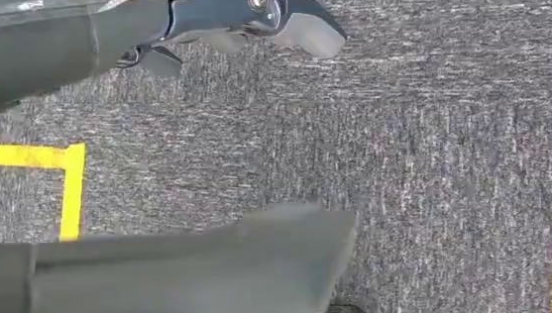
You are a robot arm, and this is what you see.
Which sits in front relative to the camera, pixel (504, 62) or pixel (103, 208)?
pixel (504, 62)

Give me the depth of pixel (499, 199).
about 47.2 centimeters

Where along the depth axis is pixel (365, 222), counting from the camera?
about 50.0 centimeters

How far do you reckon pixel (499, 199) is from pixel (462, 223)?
about 4.6 centimeters

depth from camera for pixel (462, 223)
about 47.8 centimeters

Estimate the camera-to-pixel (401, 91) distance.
about 50.0 centimeters

